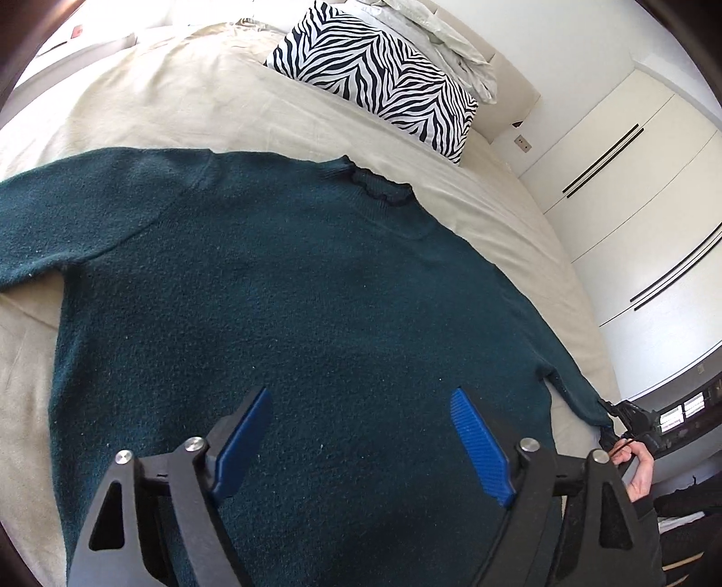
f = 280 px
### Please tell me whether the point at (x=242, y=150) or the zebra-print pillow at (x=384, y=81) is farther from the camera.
the zebra-print pillow at (x=384, y=81)

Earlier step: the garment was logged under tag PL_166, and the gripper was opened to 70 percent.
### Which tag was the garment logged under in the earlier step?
The garment was logged under tag PL_166.

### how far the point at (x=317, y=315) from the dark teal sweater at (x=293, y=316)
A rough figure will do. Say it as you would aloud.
two centimetres

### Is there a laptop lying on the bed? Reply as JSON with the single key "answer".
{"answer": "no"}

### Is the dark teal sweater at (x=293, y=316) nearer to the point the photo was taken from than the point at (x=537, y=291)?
yes

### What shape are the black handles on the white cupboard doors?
The handles are long, thin, straight bars.

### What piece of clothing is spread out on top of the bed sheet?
A dark teal sweater

